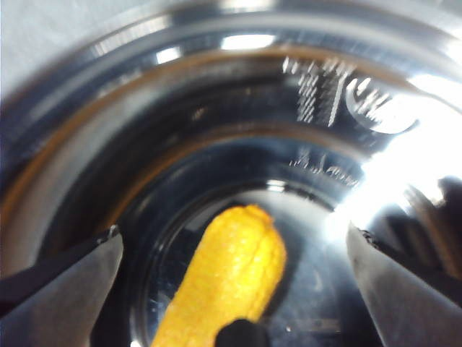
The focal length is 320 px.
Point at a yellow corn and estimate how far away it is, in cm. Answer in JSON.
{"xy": [227, 283], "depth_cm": 14.0}
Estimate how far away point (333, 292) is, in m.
0.187
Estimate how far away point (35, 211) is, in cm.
13.6
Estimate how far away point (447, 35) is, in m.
0.110
